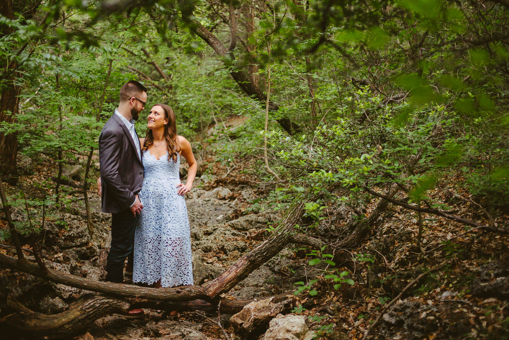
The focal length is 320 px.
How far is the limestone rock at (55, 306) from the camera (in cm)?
350.0
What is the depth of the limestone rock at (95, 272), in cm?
405.1
